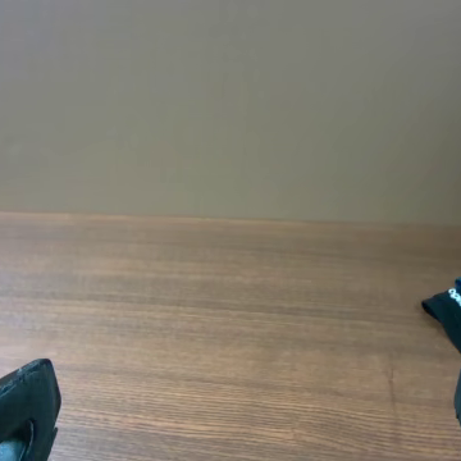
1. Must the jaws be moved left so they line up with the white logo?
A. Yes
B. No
B.
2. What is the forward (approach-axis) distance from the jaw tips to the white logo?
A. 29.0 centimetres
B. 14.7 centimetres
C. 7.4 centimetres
A.
